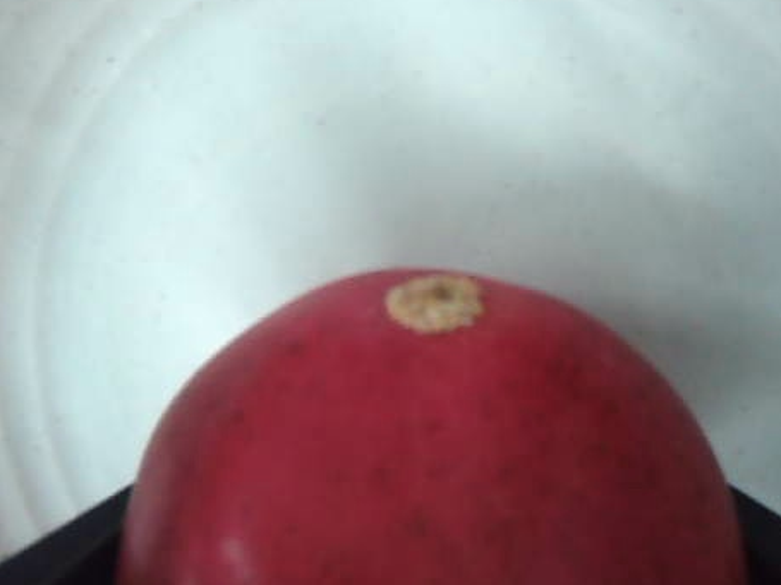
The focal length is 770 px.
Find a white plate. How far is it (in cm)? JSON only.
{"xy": [666, 110], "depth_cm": 11.6}
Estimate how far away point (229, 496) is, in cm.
7.2
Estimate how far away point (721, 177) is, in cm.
11.6
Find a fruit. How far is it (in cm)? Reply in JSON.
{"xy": [426, 500], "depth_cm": 6.9}
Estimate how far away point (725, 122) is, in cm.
11.4
